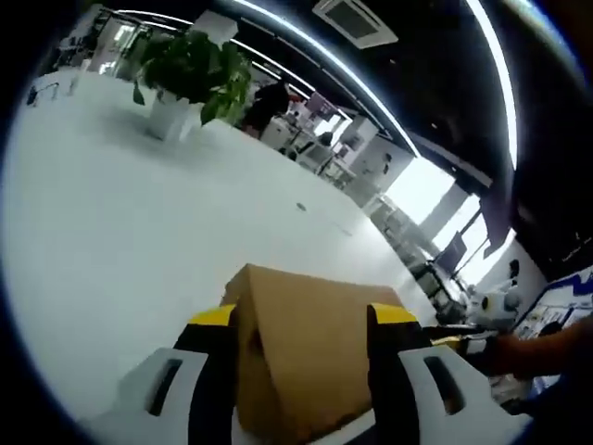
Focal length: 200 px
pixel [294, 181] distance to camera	0.832 m
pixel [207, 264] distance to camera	0.247 m
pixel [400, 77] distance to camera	2.695 m
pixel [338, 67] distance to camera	3.716 m
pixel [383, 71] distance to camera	2.895 m
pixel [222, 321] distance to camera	0.088 m
